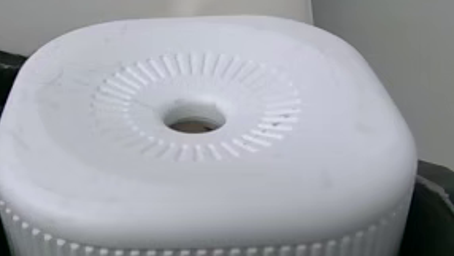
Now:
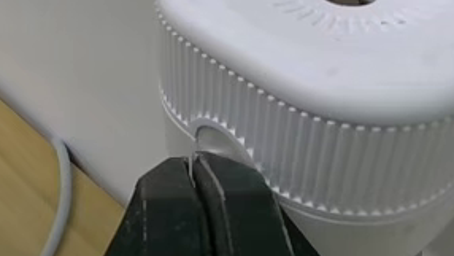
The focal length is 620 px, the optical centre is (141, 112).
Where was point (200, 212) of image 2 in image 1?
on the gripper
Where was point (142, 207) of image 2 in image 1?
on the gripper
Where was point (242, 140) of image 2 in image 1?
moved
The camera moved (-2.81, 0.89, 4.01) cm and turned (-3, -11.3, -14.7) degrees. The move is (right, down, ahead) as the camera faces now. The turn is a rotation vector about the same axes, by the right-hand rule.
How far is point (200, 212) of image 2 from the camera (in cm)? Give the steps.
Match in image 1: it moves with the camera, so can't triangulate
Depth by eye ≈ 7.7 cm
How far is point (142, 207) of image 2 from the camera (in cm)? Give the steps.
Match in image 1: it moves with the camera, so can't triangulate
Depth by eye ≈ 7.8 cm
